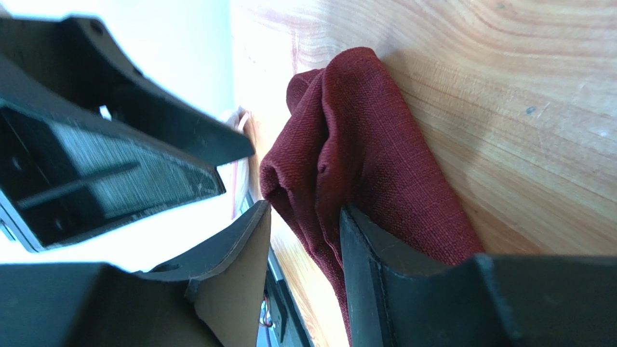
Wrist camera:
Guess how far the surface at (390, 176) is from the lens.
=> 5.2 inches
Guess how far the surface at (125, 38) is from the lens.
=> 20.9 inches
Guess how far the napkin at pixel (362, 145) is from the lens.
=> 5.6 inches
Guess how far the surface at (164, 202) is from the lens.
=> 5.3 inches
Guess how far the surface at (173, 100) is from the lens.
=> 6.8 inches
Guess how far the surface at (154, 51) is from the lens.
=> 21.7 inches
